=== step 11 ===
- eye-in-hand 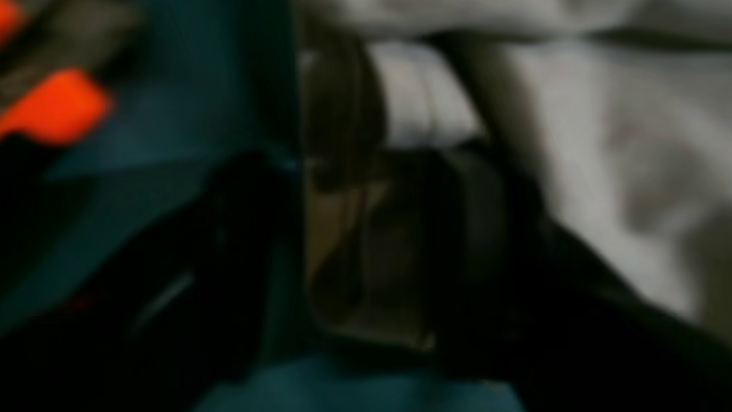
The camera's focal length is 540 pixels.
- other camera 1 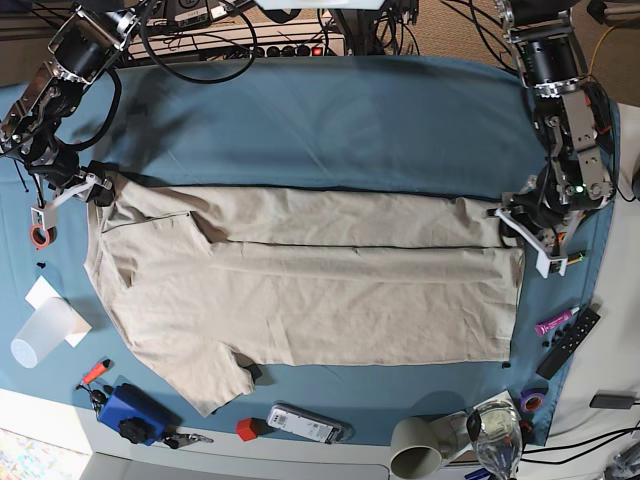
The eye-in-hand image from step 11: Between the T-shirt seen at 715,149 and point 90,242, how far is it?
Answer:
0.138 m
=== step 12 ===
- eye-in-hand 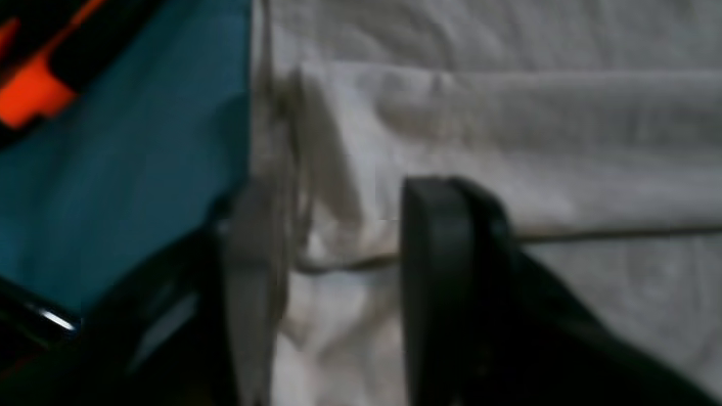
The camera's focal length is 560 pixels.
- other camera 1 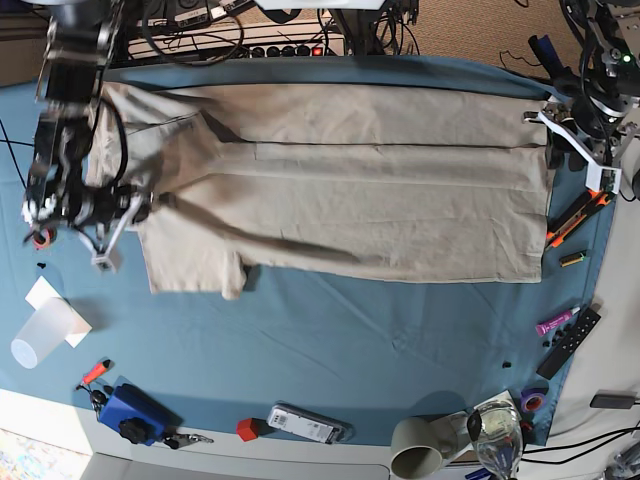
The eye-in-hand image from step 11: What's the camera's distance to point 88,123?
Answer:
0.103 m
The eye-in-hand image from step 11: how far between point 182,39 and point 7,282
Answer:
0.059 m
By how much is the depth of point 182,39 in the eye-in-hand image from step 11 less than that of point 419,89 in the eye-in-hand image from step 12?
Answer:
0.102 m
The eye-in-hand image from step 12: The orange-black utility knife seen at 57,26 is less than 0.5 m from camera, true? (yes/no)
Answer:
yes
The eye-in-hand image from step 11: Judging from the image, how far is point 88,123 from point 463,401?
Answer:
0.098 m
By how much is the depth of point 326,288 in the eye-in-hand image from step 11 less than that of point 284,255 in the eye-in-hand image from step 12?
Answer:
0.090 m
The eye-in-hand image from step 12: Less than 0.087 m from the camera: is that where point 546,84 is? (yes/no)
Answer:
no
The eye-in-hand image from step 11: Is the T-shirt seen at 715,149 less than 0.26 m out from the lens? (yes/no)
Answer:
yes
